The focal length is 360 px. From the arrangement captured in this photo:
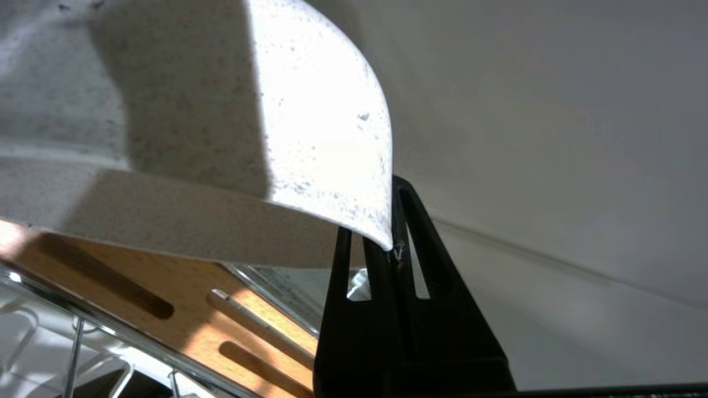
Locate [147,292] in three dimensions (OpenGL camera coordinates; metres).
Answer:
(-0.092, -0.040, -0.161)

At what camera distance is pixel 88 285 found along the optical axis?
147mm

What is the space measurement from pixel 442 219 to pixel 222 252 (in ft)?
1.078

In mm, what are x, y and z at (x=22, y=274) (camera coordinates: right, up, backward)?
(-126, -27, -136)

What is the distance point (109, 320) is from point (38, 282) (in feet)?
0.101

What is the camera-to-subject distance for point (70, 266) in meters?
0.142

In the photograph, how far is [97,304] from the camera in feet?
0.494

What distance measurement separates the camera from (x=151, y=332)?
6.49 inches

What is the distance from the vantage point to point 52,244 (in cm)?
13.9

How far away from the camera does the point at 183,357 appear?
0.177 meters

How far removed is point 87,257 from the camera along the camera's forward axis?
0.145 metres

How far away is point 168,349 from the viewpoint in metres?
0.171

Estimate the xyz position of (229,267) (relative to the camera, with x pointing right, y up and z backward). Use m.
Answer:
(-0.060, -0.031, -0.173)

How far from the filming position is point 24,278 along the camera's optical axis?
0.448 feet
